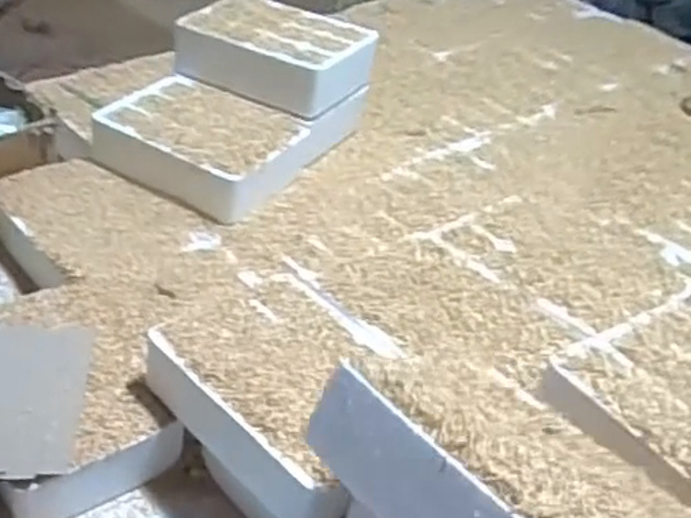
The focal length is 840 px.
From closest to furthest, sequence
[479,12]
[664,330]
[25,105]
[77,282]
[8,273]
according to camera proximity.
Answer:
[664,330]
[77,282]
[8,273]
[25,105]
[479,12]

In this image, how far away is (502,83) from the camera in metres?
1.630

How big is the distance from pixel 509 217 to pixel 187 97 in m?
0.471

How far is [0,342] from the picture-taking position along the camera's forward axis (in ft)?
2.573

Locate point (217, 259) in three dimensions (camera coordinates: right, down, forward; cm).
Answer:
(-15.6, 0.1, 100.7)

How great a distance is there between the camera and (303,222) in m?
1.118

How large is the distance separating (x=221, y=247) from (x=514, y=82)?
2.671ft

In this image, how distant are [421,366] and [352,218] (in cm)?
53.6

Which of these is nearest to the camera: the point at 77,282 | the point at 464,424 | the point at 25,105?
the point at 464,424

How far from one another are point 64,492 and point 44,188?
0.484 m

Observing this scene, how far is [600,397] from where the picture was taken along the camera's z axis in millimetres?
705

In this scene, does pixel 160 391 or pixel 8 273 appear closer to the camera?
pixel 160 391

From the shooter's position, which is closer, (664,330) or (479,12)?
(664,330)

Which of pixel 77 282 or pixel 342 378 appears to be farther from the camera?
pixel 77 282

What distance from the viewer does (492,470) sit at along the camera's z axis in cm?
50.7

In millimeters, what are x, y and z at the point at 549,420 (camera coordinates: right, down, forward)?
(147, 120, 642)

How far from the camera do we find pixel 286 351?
0.786 metres

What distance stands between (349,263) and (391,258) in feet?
0.183

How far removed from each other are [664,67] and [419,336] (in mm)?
1209

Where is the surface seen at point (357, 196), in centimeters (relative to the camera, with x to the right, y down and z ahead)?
(1.2, -8.4, 119.8)

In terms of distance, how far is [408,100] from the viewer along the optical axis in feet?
4.895

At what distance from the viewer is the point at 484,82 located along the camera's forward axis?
1625mm

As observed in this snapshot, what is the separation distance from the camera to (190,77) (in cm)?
124.5
